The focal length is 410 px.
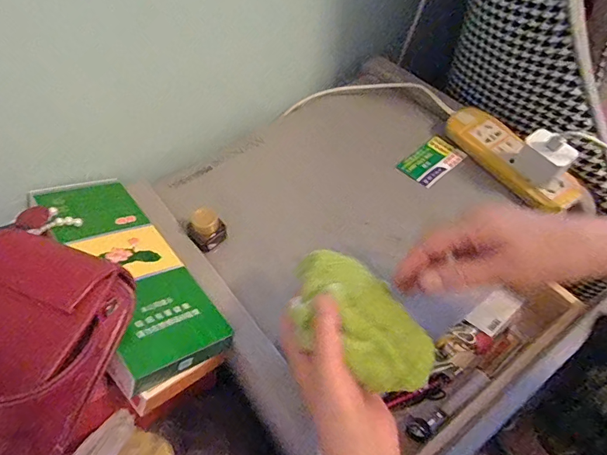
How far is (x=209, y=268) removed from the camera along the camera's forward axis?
1.531 ft

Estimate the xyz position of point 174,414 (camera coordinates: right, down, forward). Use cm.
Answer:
(-16.8, 24.4, 52.2)

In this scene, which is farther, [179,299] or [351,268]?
[179,299]

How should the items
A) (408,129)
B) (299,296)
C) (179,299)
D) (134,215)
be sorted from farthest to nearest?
(408,129), (134,215), (179,299), (299,296)

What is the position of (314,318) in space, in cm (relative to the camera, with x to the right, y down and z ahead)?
(0.7, 7.1, 32.7)

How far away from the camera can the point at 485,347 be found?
623 mm

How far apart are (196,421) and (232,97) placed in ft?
1.62

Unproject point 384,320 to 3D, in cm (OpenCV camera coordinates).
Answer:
(6.3, 7.4, 33.7)

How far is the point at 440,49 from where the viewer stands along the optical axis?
0.65m

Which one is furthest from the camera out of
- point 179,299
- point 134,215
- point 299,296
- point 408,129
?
point 408,129

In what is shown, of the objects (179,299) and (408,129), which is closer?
(179,299)

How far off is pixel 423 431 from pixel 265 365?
265mm

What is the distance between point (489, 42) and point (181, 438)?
2.102ft

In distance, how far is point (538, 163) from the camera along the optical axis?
1.776ft

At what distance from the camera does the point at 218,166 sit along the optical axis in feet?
1.90

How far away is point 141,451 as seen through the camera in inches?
17.39

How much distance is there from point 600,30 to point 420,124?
0.732 ft

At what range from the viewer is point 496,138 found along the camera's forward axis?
0.57m

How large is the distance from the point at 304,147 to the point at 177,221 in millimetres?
222

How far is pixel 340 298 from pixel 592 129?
0.41 metres

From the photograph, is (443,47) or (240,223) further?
(443,47)

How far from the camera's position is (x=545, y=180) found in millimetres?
539

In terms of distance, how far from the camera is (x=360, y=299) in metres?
0.34
